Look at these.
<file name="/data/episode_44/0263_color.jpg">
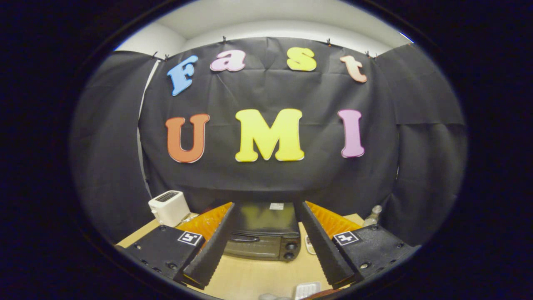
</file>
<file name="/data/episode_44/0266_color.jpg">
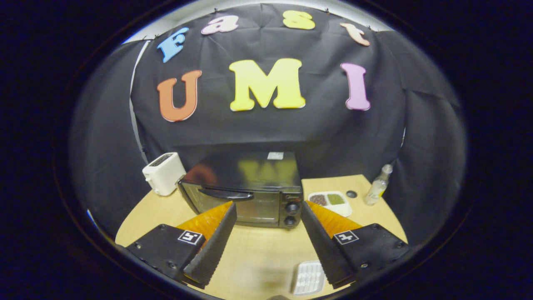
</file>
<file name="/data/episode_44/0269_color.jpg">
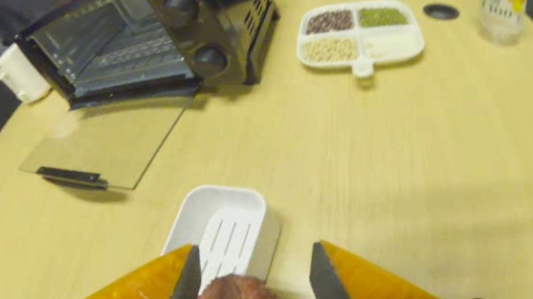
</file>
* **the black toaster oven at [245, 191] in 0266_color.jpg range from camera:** 28.1 cm
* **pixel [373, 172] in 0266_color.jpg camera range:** 69.9 cm
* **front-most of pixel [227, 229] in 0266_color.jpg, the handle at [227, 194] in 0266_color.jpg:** pixel [227, 229] in 0266_color.jpg
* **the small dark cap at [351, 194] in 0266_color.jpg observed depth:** 46.7 cm
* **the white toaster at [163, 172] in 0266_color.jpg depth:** 44.7 cm
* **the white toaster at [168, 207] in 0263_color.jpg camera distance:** 43.3 cm
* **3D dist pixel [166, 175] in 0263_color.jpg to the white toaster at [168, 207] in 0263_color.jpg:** 30.8 cm
